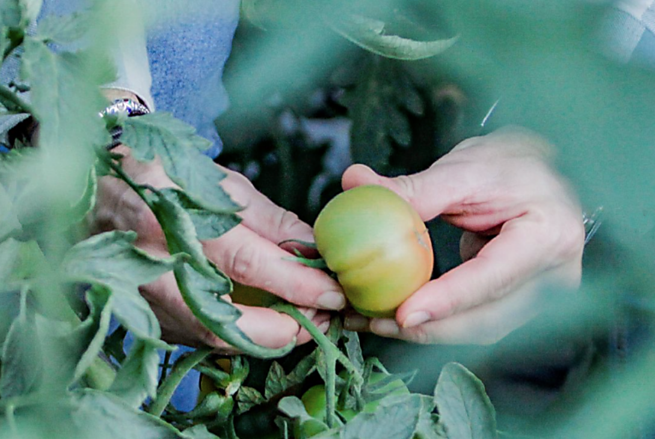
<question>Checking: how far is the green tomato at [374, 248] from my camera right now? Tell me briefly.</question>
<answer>Approximately 18.4 in.</answer>
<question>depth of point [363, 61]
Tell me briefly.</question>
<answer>Around 18.0 in.</answer>
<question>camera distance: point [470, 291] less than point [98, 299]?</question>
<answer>No.</answer>
